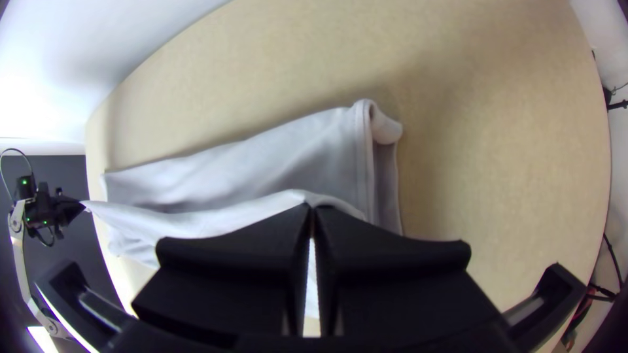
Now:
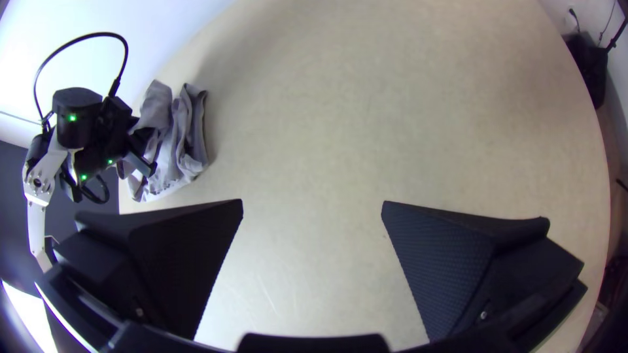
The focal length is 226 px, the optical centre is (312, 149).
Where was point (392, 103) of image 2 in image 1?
hidden
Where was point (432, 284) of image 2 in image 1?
on the gripper
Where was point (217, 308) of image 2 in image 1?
out of view
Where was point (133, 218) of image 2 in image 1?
on the gripper
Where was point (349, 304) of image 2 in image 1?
out of view
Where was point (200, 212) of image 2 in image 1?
on the gripper
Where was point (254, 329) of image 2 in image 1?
out of view
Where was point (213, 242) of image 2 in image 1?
on the gripper
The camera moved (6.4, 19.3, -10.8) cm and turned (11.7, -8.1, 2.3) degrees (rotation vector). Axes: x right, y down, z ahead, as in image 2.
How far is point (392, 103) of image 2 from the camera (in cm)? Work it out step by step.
Match in image 1: hidden, so can't triangulate
Estimated depth ≈ 20.7 cm
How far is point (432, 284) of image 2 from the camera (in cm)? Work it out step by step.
Match in image 1: it moves with the camera, so can't triangulate
Estimated depth ≈ 6.1 cm
